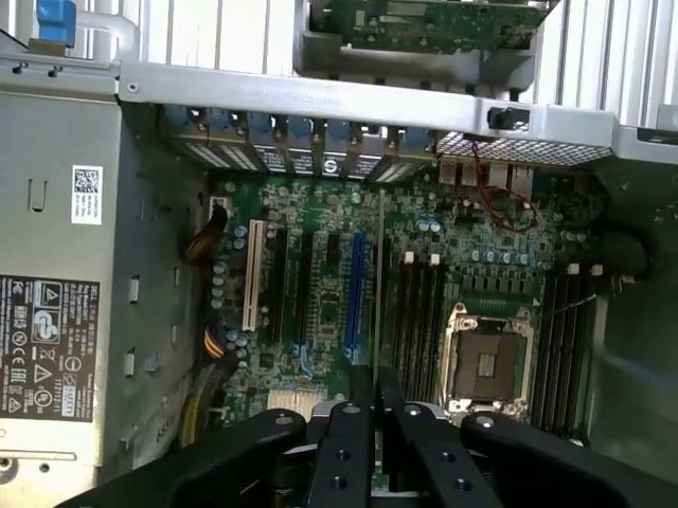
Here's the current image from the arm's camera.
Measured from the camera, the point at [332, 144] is 0.230 m away.
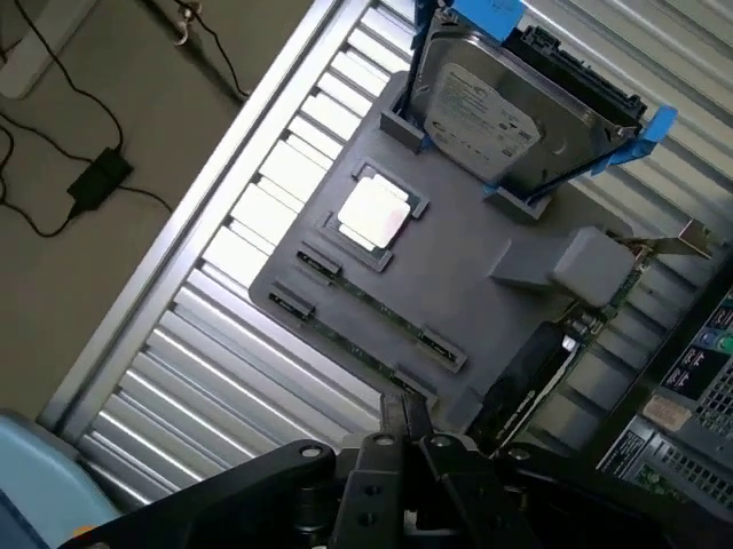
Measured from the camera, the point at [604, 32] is 0.340 m away.
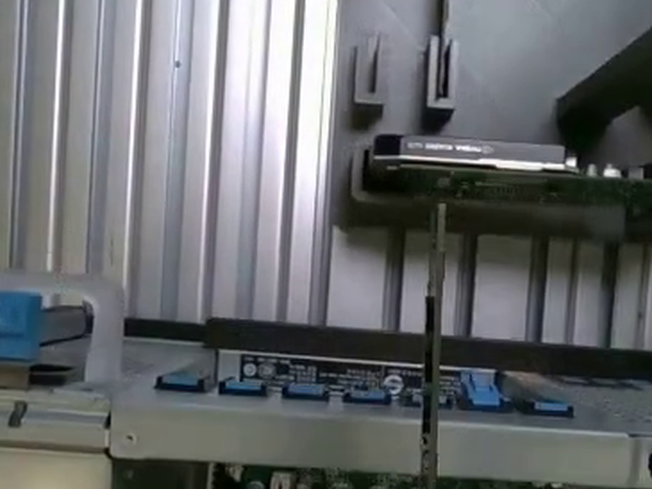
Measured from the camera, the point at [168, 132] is 0.381 m away.
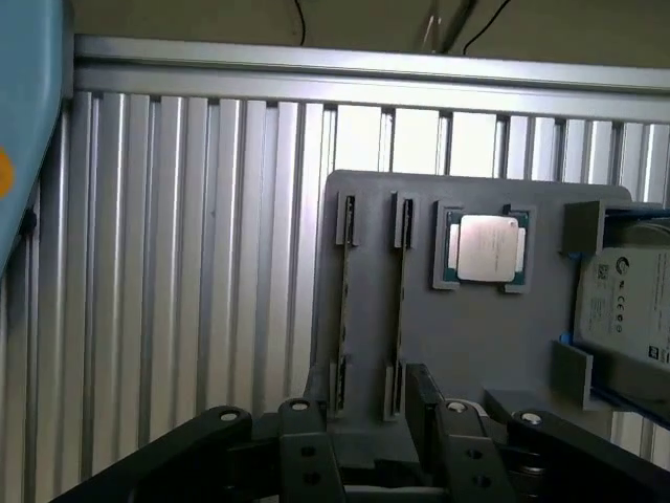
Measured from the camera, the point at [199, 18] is 1.113 m away.
